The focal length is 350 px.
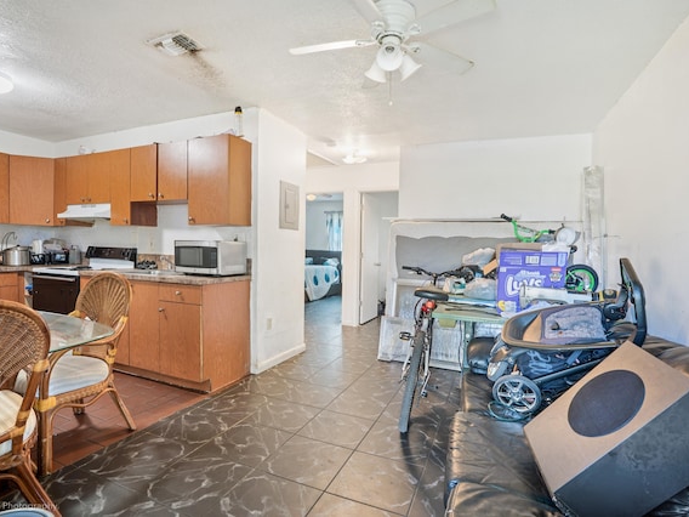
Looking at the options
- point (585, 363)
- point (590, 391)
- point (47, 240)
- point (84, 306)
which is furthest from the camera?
point (47, 240)

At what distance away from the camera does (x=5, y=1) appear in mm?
1807

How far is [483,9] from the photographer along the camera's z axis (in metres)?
1.42

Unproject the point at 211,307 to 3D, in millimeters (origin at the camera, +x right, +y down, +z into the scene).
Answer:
(-1076, 399, 2851)

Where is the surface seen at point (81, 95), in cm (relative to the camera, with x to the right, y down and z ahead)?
(-222, -138, 299)

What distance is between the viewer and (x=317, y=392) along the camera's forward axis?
112 inches

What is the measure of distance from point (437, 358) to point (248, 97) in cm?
303

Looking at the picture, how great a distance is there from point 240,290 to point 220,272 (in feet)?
1.01

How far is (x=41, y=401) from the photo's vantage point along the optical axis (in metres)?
1.76

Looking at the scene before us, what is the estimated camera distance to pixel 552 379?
1.47 meters

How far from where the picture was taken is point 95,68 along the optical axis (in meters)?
2.52

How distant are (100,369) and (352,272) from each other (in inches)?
141

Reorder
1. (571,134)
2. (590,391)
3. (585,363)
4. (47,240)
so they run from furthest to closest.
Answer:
(47,240) > (571,134) > (585,363) > (590,391)

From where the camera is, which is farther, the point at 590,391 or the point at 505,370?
the point at 505,370

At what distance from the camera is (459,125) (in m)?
3.50

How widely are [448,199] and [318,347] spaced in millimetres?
2333

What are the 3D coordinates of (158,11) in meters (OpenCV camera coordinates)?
(-0.98, -1.31, 1.86)

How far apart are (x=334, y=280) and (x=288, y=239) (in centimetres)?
448

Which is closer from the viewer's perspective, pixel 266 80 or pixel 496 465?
pixel 496 465

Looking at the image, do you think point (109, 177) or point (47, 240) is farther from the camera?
point (47, 240)

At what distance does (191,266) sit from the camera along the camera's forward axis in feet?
10.0

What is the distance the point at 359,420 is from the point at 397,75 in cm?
244

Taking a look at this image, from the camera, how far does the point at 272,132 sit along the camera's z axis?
3336 millimetres
